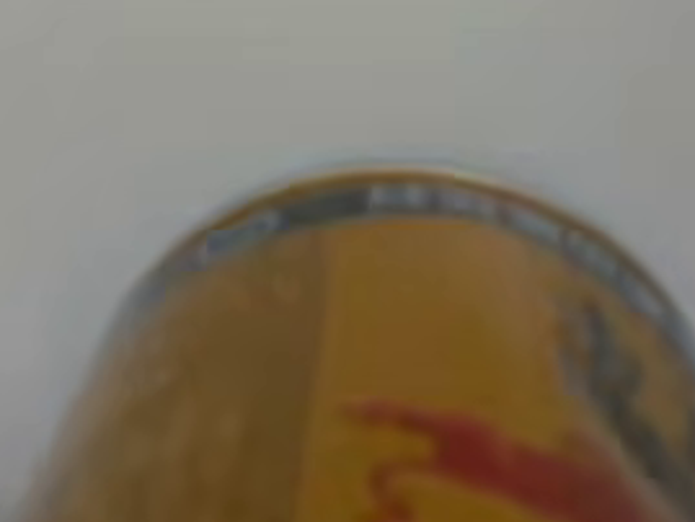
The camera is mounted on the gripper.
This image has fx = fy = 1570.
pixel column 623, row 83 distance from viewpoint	13.1 centimeters
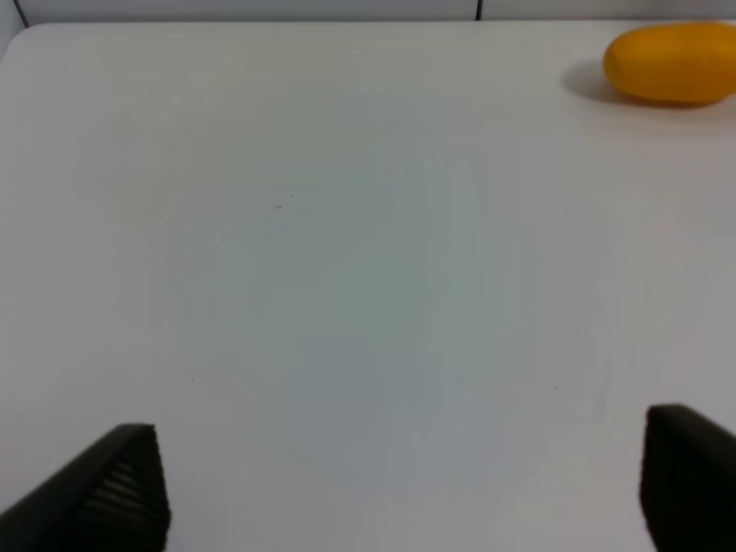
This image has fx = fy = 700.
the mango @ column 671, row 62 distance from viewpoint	52.9 centimeters
